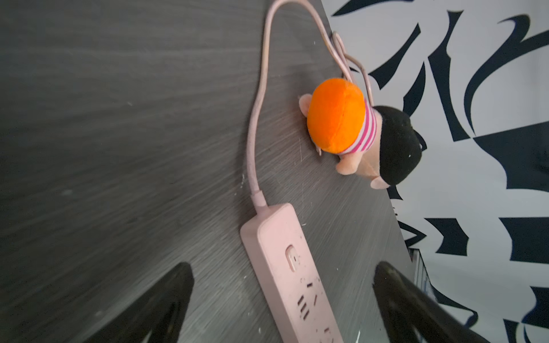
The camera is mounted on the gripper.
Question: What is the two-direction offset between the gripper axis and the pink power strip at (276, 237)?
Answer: left by 0.2 cm and down by 2.3 cm

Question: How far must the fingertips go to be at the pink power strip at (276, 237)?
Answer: 4.9 cm

